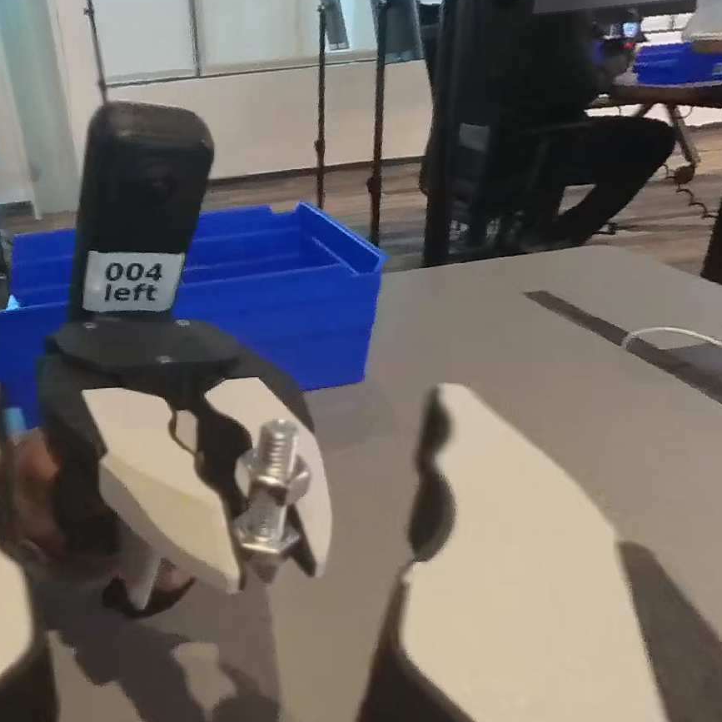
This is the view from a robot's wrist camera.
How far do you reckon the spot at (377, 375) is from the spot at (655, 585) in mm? 473 mm
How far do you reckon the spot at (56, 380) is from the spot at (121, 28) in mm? 5184 mm
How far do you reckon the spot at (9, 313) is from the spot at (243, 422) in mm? 272 mm
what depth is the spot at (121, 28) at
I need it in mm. 4597 mm
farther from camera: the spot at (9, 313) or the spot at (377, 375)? the spot at (377, 375)
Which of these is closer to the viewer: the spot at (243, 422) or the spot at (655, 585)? the spot at (655, 585)
